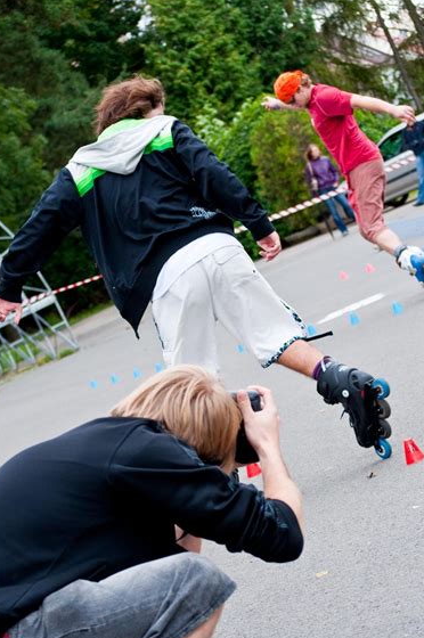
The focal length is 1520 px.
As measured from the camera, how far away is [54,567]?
3474 millimetres

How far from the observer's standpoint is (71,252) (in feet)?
114

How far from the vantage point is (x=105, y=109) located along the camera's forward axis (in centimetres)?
654

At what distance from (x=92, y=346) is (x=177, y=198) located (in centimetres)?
1552

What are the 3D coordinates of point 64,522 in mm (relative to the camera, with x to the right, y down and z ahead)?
(-341, 469, 3497)

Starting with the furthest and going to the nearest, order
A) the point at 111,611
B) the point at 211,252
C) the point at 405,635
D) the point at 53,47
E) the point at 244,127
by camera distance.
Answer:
the point at 53,47 → the point at 244,127 → the point at 211,252 → the point at 405,635 → the point at 111,611

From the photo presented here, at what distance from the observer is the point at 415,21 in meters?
45.6

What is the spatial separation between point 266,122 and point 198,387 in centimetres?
2512

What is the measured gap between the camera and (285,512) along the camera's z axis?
375cm

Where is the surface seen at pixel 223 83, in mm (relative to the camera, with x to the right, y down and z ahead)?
(297, -5851, 37873)

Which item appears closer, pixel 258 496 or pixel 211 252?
pixel 258 496

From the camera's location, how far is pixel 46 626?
3.39m

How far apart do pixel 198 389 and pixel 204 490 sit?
27 centimetres

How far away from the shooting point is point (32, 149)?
97.5ft

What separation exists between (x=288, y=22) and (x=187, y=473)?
39.6 metres

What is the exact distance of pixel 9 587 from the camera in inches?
135

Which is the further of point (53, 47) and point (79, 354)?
point (53, 47)

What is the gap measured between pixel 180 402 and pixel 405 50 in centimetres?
4430

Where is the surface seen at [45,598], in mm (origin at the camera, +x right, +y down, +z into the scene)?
(-378, 633, 3426)

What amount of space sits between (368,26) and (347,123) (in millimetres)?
35800

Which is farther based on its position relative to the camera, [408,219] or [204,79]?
[204,79]

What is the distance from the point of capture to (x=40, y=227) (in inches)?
246

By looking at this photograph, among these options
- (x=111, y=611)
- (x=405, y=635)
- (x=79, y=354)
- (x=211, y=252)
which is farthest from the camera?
(x=79, y=354)
